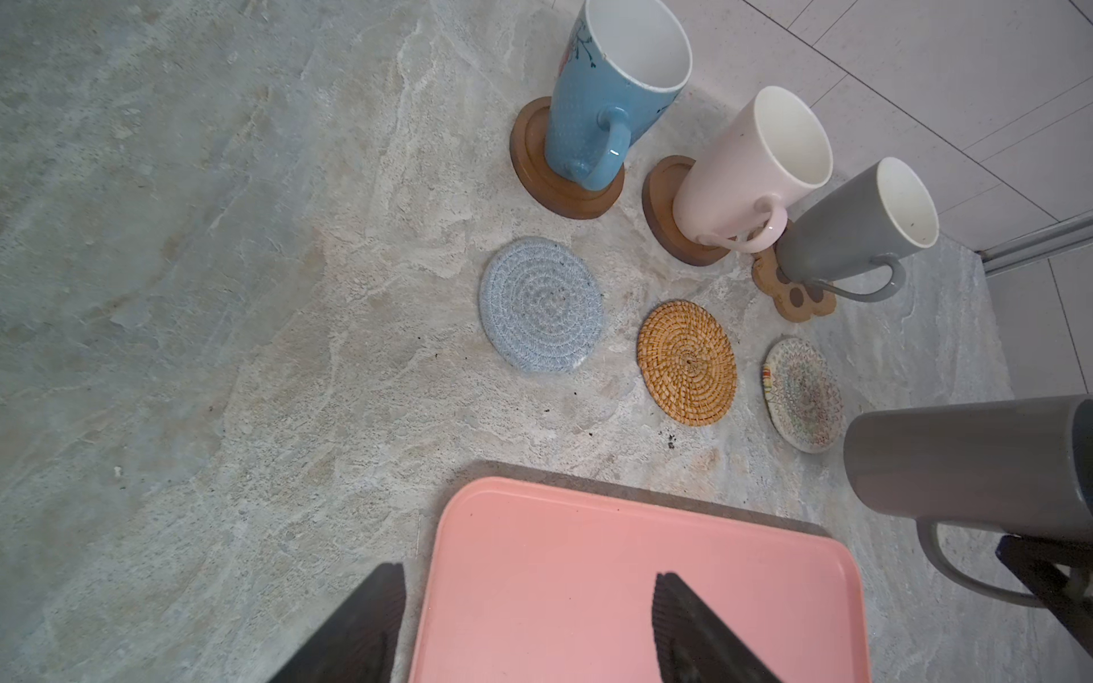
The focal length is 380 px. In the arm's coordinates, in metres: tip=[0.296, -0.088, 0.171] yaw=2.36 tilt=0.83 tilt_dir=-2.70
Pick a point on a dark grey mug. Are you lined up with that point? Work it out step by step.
Dark grey mug: at (969, 467)
Going straight down, the gripper lands at: (430, 528)
Error right in the image ≈ 0.310 m
Error up in the image ≈ 0.033 m
Image right, in the arm's axes = (cos(yaw), sin(yaw)) = (cos(2.36), sin(2.36)) = (-0.710, 0.704)
Image up, in the arm's axes = (-sin(yaw), cos(yaw)) = (-0.704, -0.710)
Move = error right × image right + error up × image up = 0.310 × (-0.710, 0.704) + 0.033 × (-0.704, -0.710) = (-0.243, 0.195) m
Target = tip + move = (0.296, -0.088) + (-0.243, 0.195) = (0.053, 0.107) m
Length of the move = √((-0.243)² + 0.195²) = 0.312 m
Lined up (within 0.02 m)? 0.312 ≥ 0.02, so no
